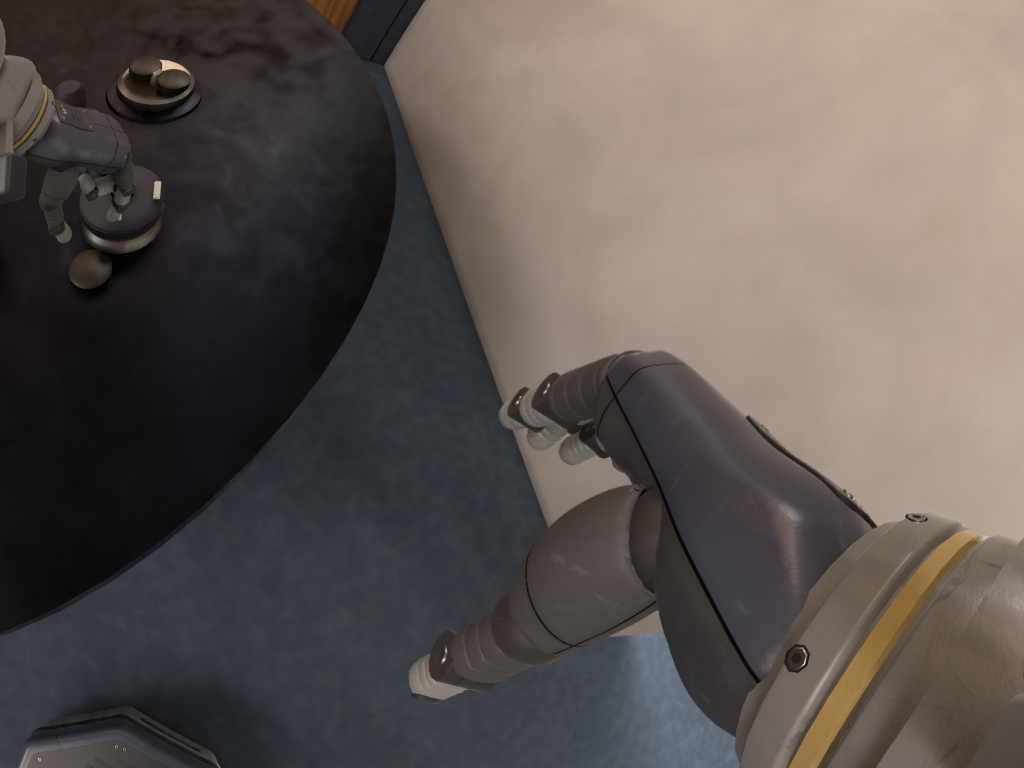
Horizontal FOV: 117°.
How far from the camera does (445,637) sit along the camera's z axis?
13.9cm

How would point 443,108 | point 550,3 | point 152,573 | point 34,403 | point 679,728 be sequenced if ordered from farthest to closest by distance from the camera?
point 443,108, point 679,728, point 550,3, point 152,573, point 34,403

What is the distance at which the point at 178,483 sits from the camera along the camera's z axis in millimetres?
377

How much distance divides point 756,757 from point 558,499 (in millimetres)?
1548

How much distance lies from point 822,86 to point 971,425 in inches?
30.59

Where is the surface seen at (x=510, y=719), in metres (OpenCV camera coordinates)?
(-0.004, 0.962, 1.224)

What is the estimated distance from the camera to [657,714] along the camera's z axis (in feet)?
4.990

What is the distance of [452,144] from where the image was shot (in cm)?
181.3

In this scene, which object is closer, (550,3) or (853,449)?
(853,449)

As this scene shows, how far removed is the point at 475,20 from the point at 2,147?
1.979m

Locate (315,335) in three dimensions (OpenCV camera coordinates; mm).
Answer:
(-218, -54, 527)

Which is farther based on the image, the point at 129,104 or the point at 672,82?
the point at 672,82

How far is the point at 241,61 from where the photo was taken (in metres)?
0.611

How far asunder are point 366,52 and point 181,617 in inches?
98.31

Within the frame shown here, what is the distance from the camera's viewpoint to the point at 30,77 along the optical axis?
0.592ft

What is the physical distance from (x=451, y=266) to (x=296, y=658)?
55.87 inches

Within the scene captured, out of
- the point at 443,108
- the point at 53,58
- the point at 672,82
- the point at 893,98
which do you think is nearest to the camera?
the point at 53,58

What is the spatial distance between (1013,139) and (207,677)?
6.616 ft

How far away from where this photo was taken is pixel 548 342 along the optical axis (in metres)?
1.536

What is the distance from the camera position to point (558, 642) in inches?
4.13

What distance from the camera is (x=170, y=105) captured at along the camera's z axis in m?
0.485

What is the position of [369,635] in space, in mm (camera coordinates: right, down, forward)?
(-358, 633, 1124)

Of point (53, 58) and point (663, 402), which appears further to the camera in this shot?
point (53, 58)
